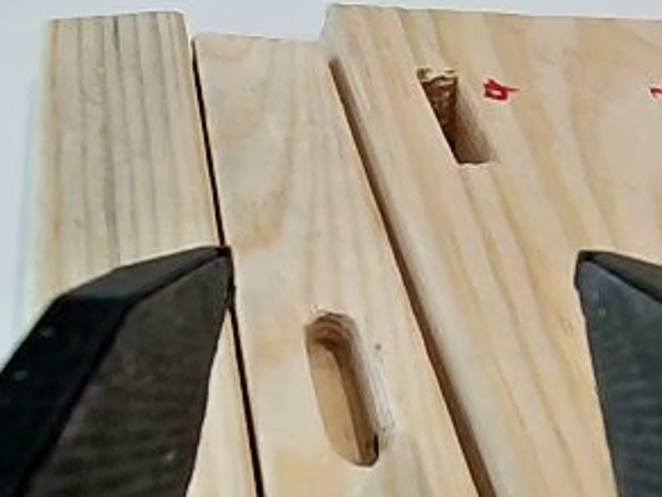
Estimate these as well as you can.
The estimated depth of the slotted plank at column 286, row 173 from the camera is 156 millimetres.
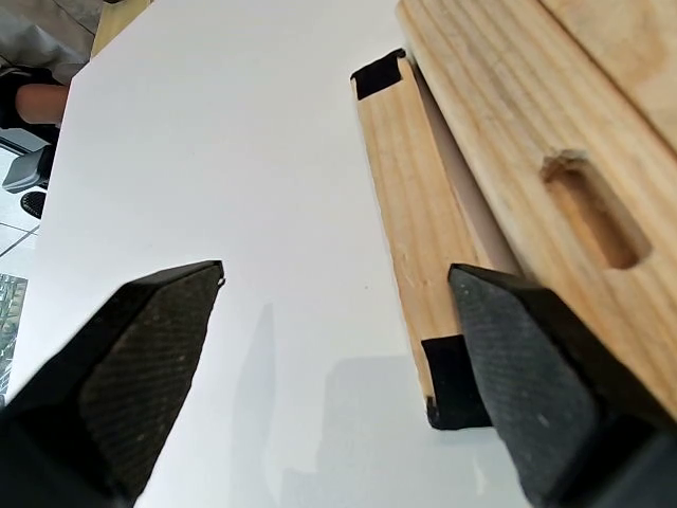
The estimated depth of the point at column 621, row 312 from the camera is 69 millimetres.
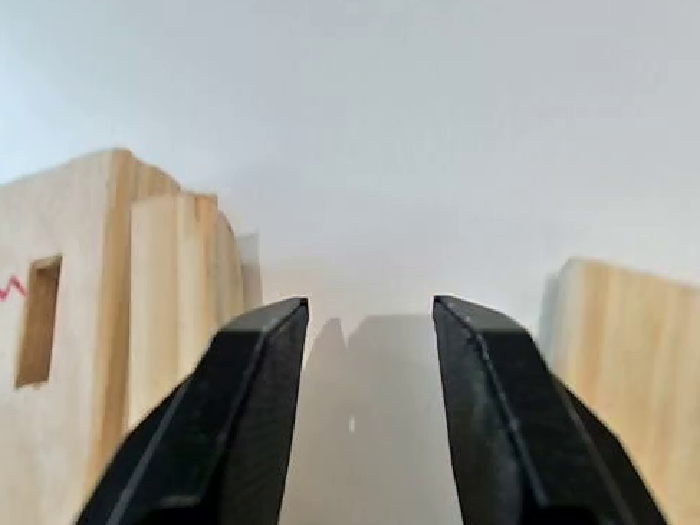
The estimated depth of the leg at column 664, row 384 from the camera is 87 millimetres.
